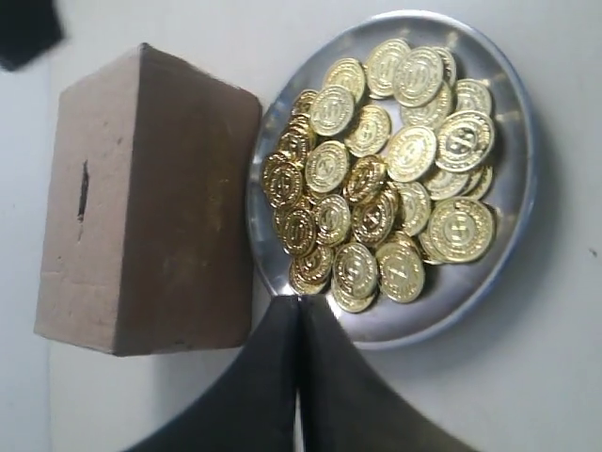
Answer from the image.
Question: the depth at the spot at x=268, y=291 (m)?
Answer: The camera is 0.313 m from the spot at x=268, y=291.

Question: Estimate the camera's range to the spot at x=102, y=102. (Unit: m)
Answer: It's 0.323 m away.

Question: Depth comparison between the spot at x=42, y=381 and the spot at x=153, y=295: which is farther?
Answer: I'd go with the spot at x=42, y=381.

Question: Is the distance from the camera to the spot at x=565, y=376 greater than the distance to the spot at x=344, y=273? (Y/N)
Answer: N

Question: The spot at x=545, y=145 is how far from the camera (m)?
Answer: About 0.225 m from the camera.

